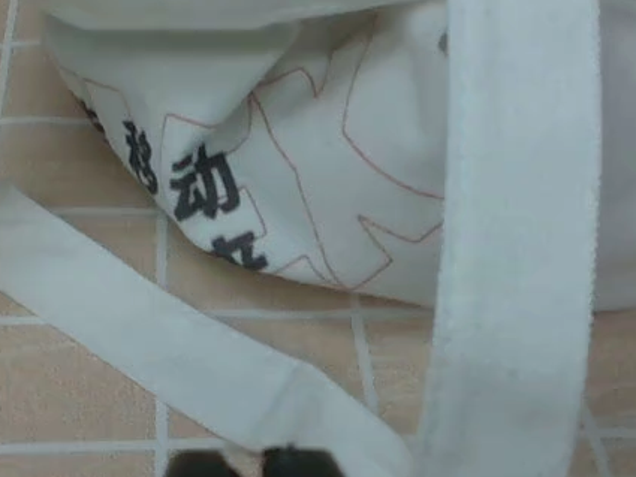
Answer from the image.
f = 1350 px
[request] Distance of the spot at [0, 21] from the lens?
[reply] The camera is separated from the spot at [0, 21] by 40.5 centimetres.
[request] What is the distance between the camera and the spot at [481, 154]?
[reply] Relative to the camera, the spot at [481, 154] sits at a depth of 20.6 centimetres.
[request] For this image, determine the depth of the spot at [174, 145].
[reply] The z-distance from the camera to the spot at [174, 145] is 30.2 centimetres.
[request] is the spot at [306, 234] further away than 60 centimetres from cam
[reply] No.
[request] please estimate depth for the spot at [256, 54]
[reply] From the viewpoint of this photo, the spot at [256, 54] is 28.5 centimetres away.
